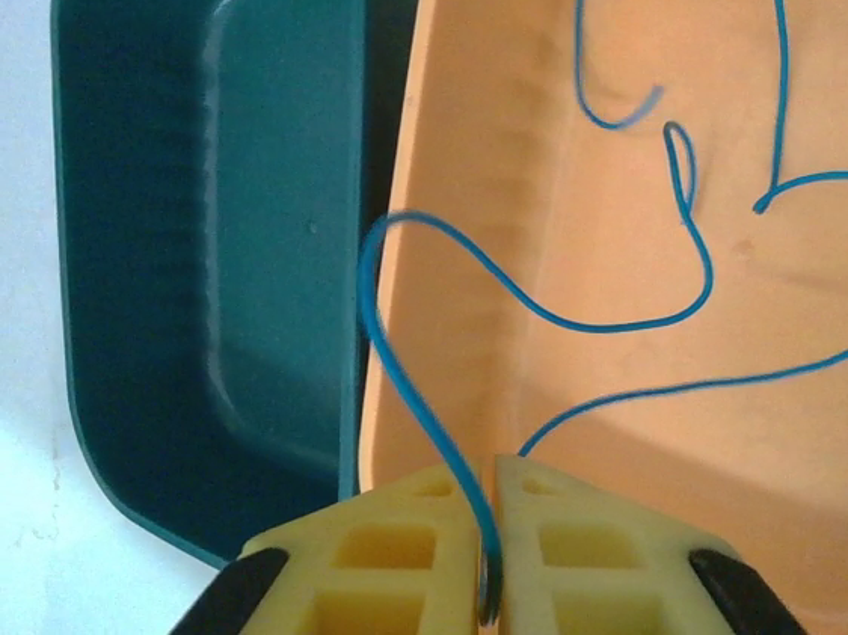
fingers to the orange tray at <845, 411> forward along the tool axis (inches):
2.4
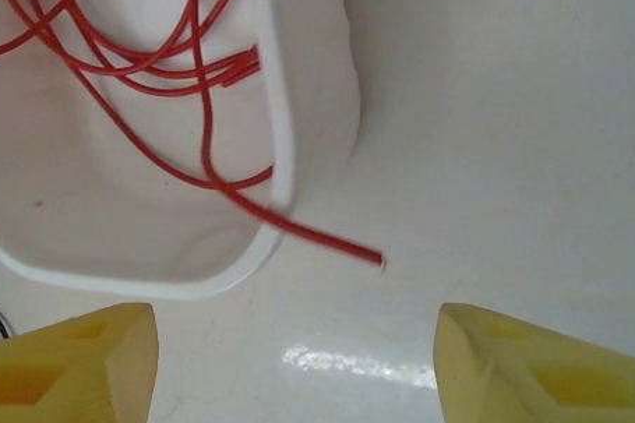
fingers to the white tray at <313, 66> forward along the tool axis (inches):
2.5
